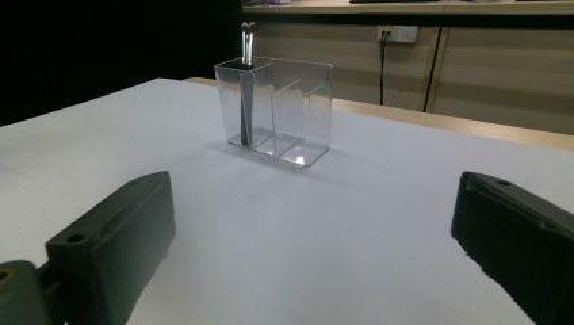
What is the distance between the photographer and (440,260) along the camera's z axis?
0.702 ft

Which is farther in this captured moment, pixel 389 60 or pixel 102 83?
pixel 389 60

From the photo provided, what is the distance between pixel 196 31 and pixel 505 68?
1247 mm

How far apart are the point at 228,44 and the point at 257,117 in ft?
3.659

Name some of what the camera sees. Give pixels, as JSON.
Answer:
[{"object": "clear wall", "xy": [248, 88]}]

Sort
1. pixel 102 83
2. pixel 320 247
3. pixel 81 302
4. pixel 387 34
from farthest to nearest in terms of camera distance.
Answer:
pixel 387 34
pixel 102 83
pixel 320 247
pixel 81 302

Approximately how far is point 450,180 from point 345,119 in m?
0.177

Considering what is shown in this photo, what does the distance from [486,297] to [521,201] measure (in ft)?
0.519

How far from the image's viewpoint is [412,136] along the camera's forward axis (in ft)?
1.245

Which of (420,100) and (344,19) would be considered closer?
(344,19)

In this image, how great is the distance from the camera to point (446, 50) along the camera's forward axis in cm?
127.2

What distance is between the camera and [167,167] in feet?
1.135

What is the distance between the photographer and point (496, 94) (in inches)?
48.86

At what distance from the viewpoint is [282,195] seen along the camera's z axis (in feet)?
0.947

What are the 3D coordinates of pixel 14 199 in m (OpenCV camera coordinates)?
(-0.284, 0.040, 0.304)

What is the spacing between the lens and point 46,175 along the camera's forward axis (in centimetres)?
34.3

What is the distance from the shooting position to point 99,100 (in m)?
0.569

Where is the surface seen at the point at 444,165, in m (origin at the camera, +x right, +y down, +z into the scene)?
(0.172, 0.005, 0.318)
